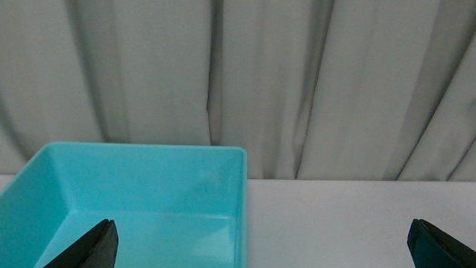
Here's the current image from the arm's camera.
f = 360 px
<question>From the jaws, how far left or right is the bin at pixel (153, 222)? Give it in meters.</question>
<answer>Left: 0.101m</answer>
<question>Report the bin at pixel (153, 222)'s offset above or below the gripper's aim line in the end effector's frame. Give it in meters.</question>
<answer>Down: 0.250m</answer>
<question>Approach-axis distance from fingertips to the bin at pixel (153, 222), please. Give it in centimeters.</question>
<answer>28.0cm</answer>
